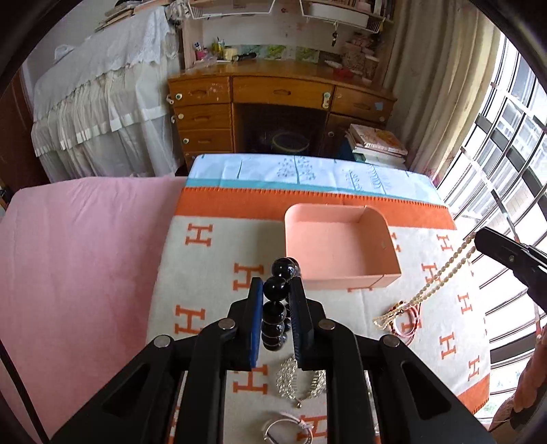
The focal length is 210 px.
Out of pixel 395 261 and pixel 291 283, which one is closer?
pixel 291 283

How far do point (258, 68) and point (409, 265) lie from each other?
109.0 cm

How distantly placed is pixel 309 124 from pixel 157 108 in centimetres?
96.8

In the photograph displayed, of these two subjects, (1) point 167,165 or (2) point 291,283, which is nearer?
(2) point 291,283

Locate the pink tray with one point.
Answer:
(352, 277)

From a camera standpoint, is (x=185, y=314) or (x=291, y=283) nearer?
(x=291, y=283)

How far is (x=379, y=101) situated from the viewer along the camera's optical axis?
816 mm

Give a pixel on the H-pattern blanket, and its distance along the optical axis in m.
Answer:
(212, 273), 0.309 m

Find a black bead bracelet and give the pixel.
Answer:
(275, 309)

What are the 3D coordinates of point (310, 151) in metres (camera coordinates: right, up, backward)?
(0.244, 0.512, -1.263)

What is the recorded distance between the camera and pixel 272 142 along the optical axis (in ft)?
4.11

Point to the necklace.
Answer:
[434, 280]

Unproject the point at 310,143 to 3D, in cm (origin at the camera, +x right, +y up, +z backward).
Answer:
(24.9, 57.3, -127.9)

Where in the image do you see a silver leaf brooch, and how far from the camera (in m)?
(289, 377), 0.229 m

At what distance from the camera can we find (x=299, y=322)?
8.1cm

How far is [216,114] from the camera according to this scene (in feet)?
3.17

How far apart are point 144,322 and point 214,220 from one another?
283mm

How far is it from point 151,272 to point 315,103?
0.99 m

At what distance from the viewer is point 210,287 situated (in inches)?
11.70

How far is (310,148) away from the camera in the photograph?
4.161ft

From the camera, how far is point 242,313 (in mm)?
91

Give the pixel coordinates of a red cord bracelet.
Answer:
(407, 319)

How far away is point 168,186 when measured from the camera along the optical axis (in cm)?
57.9
